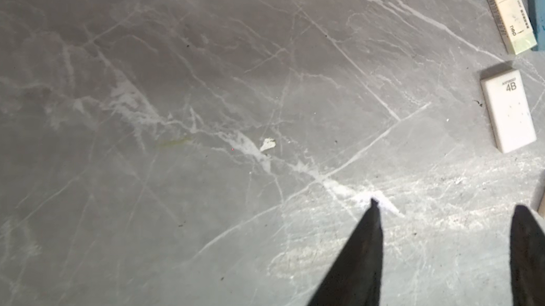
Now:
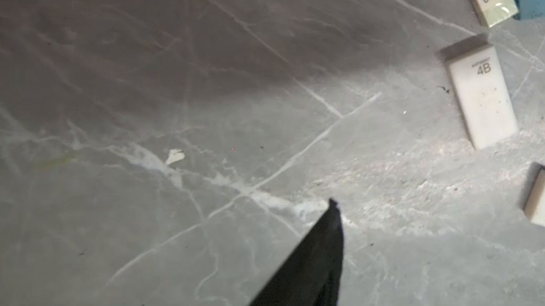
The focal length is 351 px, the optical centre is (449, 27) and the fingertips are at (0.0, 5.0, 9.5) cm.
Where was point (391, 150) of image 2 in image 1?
[435, 151]
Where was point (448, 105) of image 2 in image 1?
[481, 116]
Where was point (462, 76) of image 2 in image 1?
[494, 91]
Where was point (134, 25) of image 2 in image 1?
[253, 36]
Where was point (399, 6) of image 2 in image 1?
[448, 35]
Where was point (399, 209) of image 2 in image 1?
[439, 203]
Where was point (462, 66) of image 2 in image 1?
[494, 84]
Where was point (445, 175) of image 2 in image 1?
[476, 176]
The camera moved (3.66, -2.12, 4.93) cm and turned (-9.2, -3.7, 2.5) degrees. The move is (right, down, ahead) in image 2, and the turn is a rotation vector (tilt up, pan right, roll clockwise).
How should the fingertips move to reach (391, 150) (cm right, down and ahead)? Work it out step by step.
Match in image 1: (435, 151)
Lens distortion: small
Without the rotation = (435, 151) rotated by (9.2, 3.7, -2.5) degrees = (462, 90)
Parallax in x = 462 - 391 = 71 px
Pixels from centre = 462 - 449 = 13 px
Depth = (focal length * move right - pixels from centre * move ahead) / parallax = (351 * 3.66 - 13 * 4.93) / 71 = (1284.66 - 64.09) / 71 = 1220.57 / 71 = 17.2 cm
Right of the camera: about -2.8 cm
Down from the camera: about 5.6 cm
From the fingertips = (right, down, depth) - fingertips = (-2.8, 5.6, 17.2) - (0.0, 5.0, 9.5) = (-2.8, 0.6, 7.7) cm
Is that point where the fingertips would close? no
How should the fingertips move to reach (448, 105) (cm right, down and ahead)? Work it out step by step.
Match in image 1: (481, 116)
Lens distortion: small
Without the rotation = (481, 116) rotated by (9.2, 3.7, -2.5) degrees = (505, 56)
Parallax in x = 505 - 448 = 57 px
Pixels from centre = 505 - 449 = 56 px
Depth = (focal length * move right - pixels from centre * move ahead) / parallax = (351 * 3.66 - 56 * 4.93) / 57 = (1284.66 - 276.08) / 57 = 1008.58 / 57 = 17.7 cm
Right of the camera: about -0.1 cm
Down from the camera: about 3.6 cm
From the fingertips = (right, down, depth) - fingertips = (-0.1, 3.6, 17.7) - (0.0, 5.0, 9.5) = (-0.1, -1.4, 8.2) cm
Is that point where the fingertips would close? no
